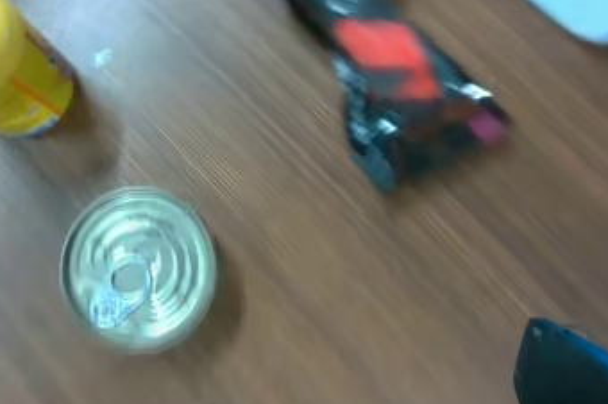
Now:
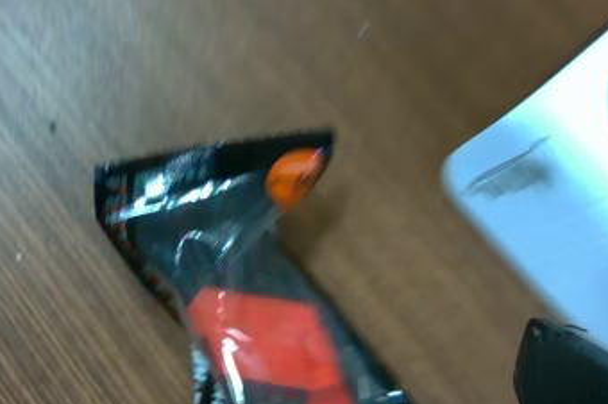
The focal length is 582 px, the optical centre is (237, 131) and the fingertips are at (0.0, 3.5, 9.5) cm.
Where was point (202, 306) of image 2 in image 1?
[342, 28]
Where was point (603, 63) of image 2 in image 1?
out of view
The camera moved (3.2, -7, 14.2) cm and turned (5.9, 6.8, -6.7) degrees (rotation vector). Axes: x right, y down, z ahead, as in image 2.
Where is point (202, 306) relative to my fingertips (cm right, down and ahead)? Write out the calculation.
Same point in image 1: (342, 28)
Lens distortion: small
Corrected for the turn = (342, 28) rotated by (-5.9, -6.8, 6.7) degrees = (279, 98)
Shift in y = 98 − 306 = -208 px
Pixels from centre = 98 − 131 = -33 px
Depth = (focal length × move down − pixels from centre × move ahead) / shift = (582 × (-7) − (-33) × 14.2) / (-208) = (-4074 − (-468.6)) / (-208) = -3605.4 / (-208) = 17.3 cm
Right of the camera = (x − centre x) × depth / focal length = (202 − 237) × 17.3 / 582 = -1.0 cm
Down from the camera = (y − centre y) × depth / focal length = (306 − 131) × 17.3 / 582 = 5.2 cm
From the fingertips = (right, down, depth) − fingertips = (-1.0, 5.2, 17.3) − (0.0, 3.5, 9.5) = (-1.0, 1.7, 7.8) cm
If I closed now, would that point be between the fingertips? no
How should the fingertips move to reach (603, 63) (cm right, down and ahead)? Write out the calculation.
Same point in image 1: out of view, so can't triangulate
Estimated depth ≈ 15.8 cm
Right of the camera = (x − centre x) × depth / focal length = (603 − 237) × 15.8 / 582 = 9.9 cm
Down from the camera = (y − centre y) × depth / focal length = (63 − 131) × 15.8 / 582 = -1.8 cm
From the fingertips = (right, down, depth) − fingertips = (9.9, -1.8, 15.8) − (0.0, 3.5, 9.5) = (9.9, -5.3, 6.3) cm
If I closed now, would that point be between the fingertips? no
